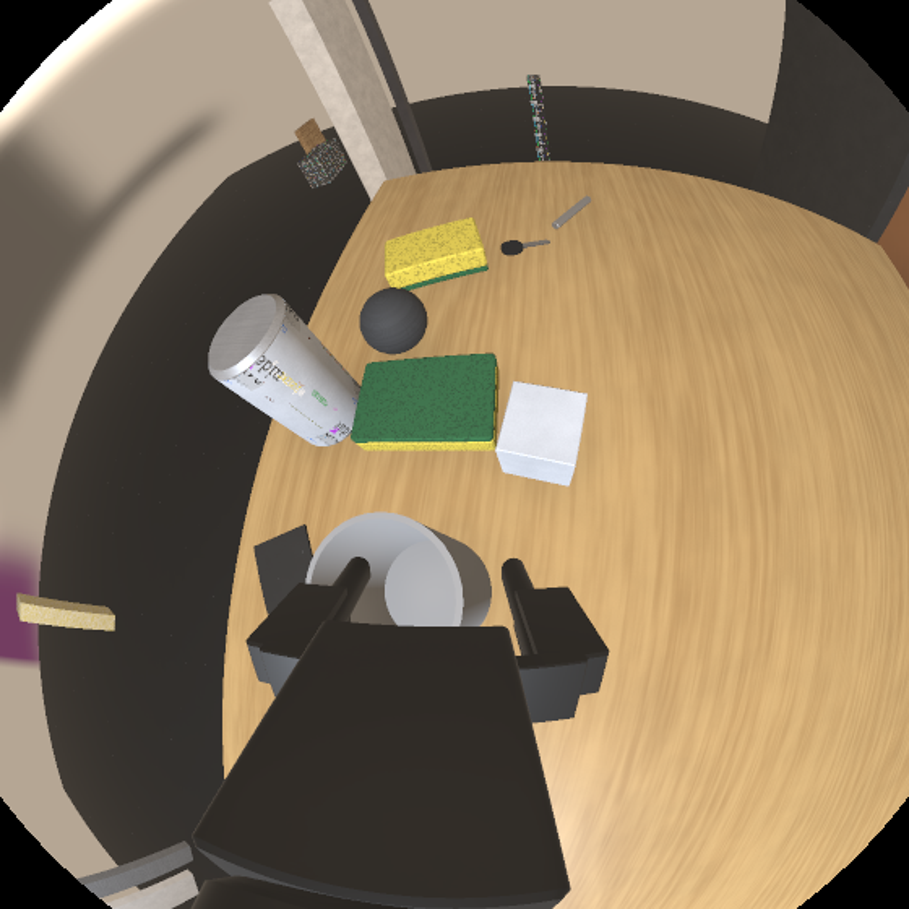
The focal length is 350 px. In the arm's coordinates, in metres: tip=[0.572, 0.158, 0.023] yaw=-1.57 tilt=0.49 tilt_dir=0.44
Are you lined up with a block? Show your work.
Block: pixel (541, 432)
Going straight down, the gripper lands at: (462, 573)
Gap right in the picture ≈ 0.055 m
Gap up in the picture ≈ 0.076 m
Picture right, in the arm's axes = (cos(yaw), sin(yaw)) = (cos(-1.57), sin(-1.57)) = (0.001, -1.000)
Picture up, in the arm's axes = (-sin(yaw), cos(yaw)) = (1.000, 0.001)
Move = gap right · picture right + gap up · picture up = 0.055 · (0.001, -1.000) + 0.076 · (1.000, 0.001) = (0.076, -0.055) m
New position = tip + move = (0.572, 0.158) + (0.076, -0.055) = (0.648, 0.103) m
Length of the move = √(0.076² + (-0.055)²) = 0.094 m
Lined up (within 0.02 m)? 0.094 ≥ 0.02, so no
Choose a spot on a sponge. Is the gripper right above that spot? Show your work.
Sponge: pixel (429, 404)
Going straight down, the gripper lands at: (462, 573)
Gap right in the picture ≈ -0.019 m
Gap up in the picture ≈ 0.113 m
Picture right, in the arm's axes = (cos(yaw), sin(yaw)) = (cos(-1.57), sin(-1.57)) = (0.001, -1.000)
Picture up, in the arm's axes = (-sin(yaw), cos(yaw)) = (1.000, 0.001)
Move = gap right · picture right + gap up · picture up = -0.019 · (0.001, -1.000) + 0.113 · (1.000, 0.001) = (0.113, 0.019) m
New position = tip + move = (0.572, 0.158) + (0.113, 0.019) = (0.685, 0.177) m
Length of the move = √(0.113² + 0.019²) = 0.115 m
Lined up (within 0.02 m)? 0.115 ≥ 0.02, so no
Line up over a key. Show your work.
Key: pixel (518, 247)
Going straight down, the gripper lands at: (462, 573)
Gap right in the picture ≈ 0.061 m
Gap up in the picture ≈ 0.299 m
Picture right, in the arm's axes = (cos(yaw), sin(yaw)) = (cos(-1.57), sin(-1.57)) = (0.001, -1.000)
Picture up, in the arm's axes = (-sin(yaw), cos(yaw)) = (1.000, 0.001)
Move = gap right · picture right + gap up · picture up = 0.061 · (0.001, -1.000) + 0.299 · (1.000, 0.001) = (0.299, -0.061) m
New position = tip + move = (0.572, 0.158) + (0.299, -0.061) = (0.871, 0.097) m
Length of the move = √(0.299² + (-0.061)²) = 0.305 m
Already lined up (within 0.02 m)? 0.305 ≥ 0.02, so no
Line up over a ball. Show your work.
Ball: pixel (393, 320)
Going straight down, the gripper lands at: (462, 573)
Gap right in the picture ≈ -0.042 m
Gap up in the picture ≈ 0.177 m
Picture right, in the arm's axes = (cos(yaw), sin(yaw)) = (cos(-1.57), sin(-1.57)) = (0.001, -1.000)
Picture up, in the arm's axes = (-sin(yaw), cos(yaw)) = (1.000, 0.001)
Move = gap right · picture right + gap up · picture up = -0.042 · (0.001, -1.000) + 0.177 · (1.000, 0.001) = (0.177, 0.042) m
New position = tip + move = (0.572, 0.158) + (0.177, 0.042) = (0.749, 0.200) m
Length of the move = √(0.177² + 0.042²) = 0.182 m
Already lined up (within 0.02 m)? 0.182 ≥ 0.02, so no
